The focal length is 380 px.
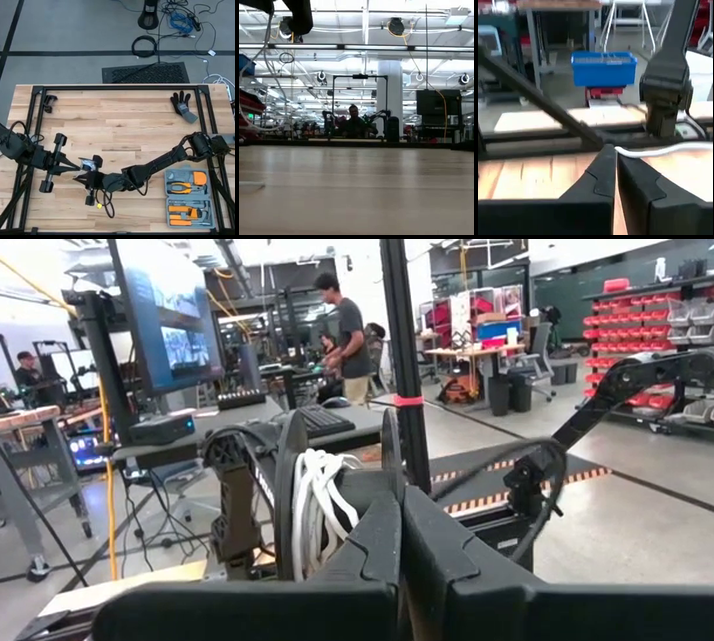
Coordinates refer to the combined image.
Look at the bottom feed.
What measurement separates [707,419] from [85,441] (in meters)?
5.220

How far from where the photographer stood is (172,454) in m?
0.985

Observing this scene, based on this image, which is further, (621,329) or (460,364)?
(460,364)

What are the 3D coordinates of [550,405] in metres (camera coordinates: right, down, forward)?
(2.298, -0.419, 4.449)

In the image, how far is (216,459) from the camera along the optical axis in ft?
1.487

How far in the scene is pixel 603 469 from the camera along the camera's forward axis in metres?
2.645

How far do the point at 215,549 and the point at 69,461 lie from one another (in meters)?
2.953

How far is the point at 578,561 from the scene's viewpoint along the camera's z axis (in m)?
1.767

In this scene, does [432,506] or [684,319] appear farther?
[684,319]

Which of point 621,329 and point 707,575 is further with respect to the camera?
point 621,329

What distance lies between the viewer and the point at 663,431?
3.050 meters

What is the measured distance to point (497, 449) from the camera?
10.903ft

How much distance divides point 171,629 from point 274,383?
375.5cm

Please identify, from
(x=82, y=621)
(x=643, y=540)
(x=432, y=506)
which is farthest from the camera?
(x=643, y=540)

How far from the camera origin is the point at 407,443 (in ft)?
2.312

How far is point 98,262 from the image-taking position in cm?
439.6

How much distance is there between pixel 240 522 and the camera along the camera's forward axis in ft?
2.051

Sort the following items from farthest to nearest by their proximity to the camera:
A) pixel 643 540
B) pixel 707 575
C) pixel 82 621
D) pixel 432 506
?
pixel 643 540, pixel 707 575, pixel 82 621, pixel 432 506

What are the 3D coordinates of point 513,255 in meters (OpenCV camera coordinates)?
(2.243, -2.652, 5.355)

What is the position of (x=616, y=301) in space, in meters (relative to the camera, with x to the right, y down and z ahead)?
(2.285, -1.217, 3.256)

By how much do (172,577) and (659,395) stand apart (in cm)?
373.0

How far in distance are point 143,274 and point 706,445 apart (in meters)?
3.641

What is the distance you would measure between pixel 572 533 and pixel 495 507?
1.473 m
